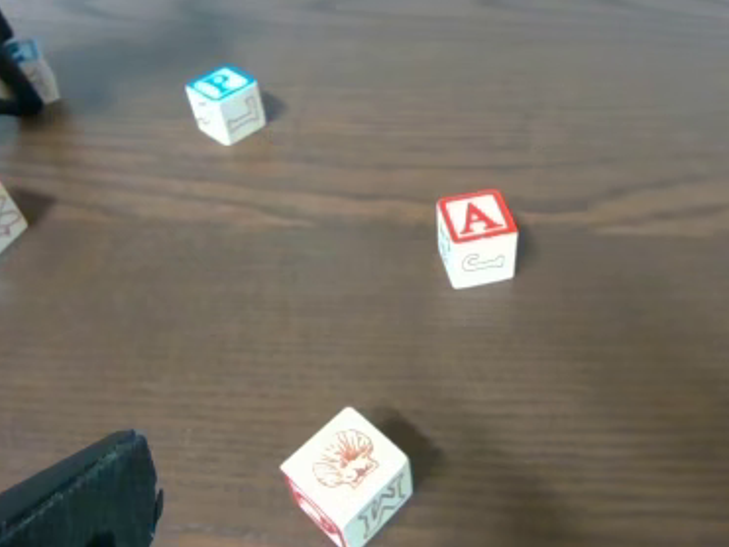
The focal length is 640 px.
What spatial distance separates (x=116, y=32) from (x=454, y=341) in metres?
0.370

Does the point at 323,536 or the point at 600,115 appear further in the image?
the point at 600,115

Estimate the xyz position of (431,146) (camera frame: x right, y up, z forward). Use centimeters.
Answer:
(3.9, 7.3, 36.4)

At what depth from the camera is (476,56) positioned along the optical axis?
42.6 cm

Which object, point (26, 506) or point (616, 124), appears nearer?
point (26, 506)

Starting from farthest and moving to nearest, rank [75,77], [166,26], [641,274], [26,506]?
[166,26] → [75,77] → [641,274] → [26,506]

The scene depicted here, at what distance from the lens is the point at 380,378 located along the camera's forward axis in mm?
265

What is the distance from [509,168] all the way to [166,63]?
0.835 feet

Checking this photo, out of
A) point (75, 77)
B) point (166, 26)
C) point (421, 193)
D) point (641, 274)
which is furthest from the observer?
point (166, 26)

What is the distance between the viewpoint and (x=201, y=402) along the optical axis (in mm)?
268

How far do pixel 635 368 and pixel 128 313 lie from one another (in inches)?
8.78

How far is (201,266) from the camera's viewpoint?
319 millimetres

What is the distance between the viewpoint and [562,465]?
0.231 m

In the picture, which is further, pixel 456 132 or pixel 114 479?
pixel 456 132

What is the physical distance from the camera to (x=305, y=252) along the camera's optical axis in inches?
12.50

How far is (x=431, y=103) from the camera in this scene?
39.2cm

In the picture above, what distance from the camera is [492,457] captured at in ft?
0.775

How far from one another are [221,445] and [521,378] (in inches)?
4.71

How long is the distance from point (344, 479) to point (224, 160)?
222mm

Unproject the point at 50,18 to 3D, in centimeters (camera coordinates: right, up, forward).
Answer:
(-23.7, 19.5, 51.4)

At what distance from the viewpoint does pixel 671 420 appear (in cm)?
23.6

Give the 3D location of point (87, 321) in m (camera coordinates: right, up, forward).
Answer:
(-0.121, -0.021, 0.304)

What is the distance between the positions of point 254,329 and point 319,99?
17.8 cm
